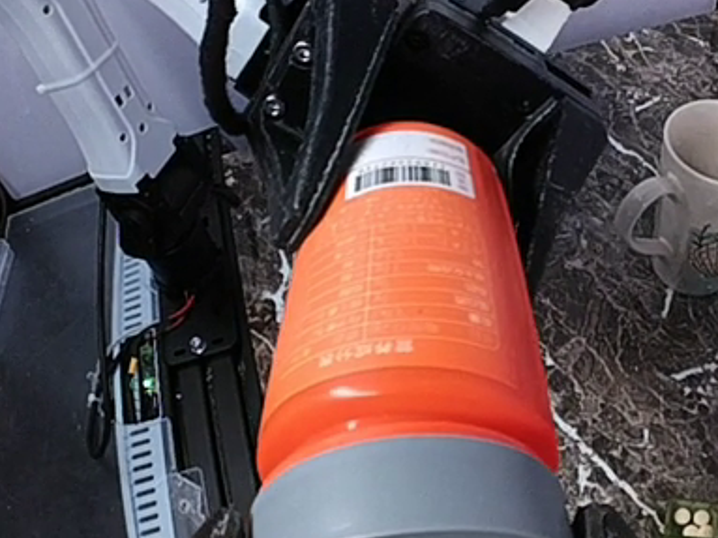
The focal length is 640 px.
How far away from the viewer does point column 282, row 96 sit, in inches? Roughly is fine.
around 7 inches
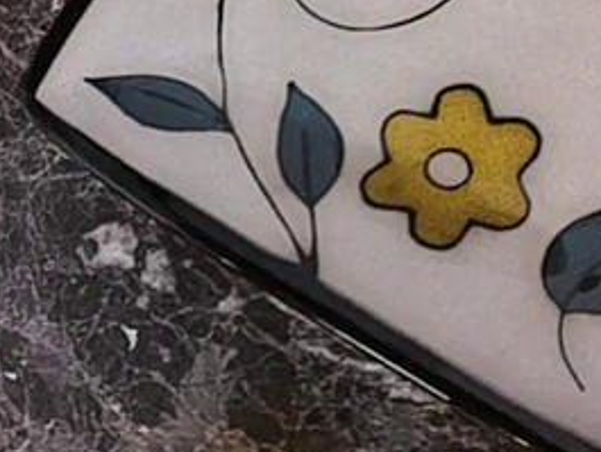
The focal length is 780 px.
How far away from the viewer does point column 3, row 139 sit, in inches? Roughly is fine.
around 8 inches
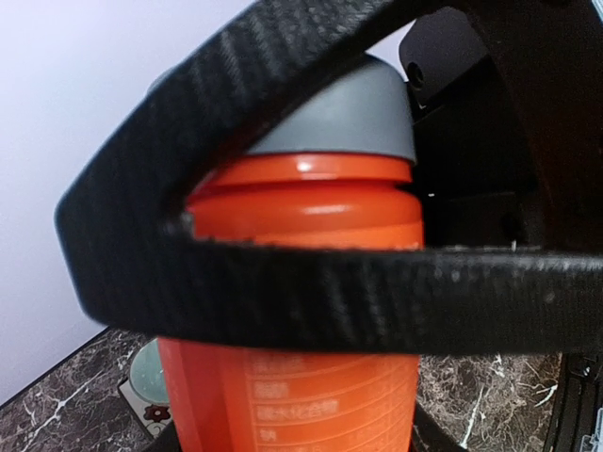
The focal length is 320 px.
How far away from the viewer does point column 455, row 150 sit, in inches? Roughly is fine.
around 3 inches
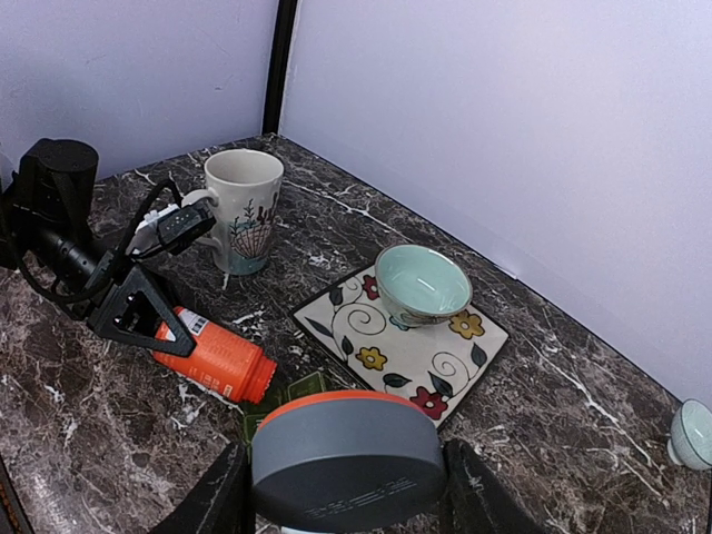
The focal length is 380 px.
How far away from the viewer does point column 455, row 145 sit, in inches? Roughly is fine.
around 24 inches
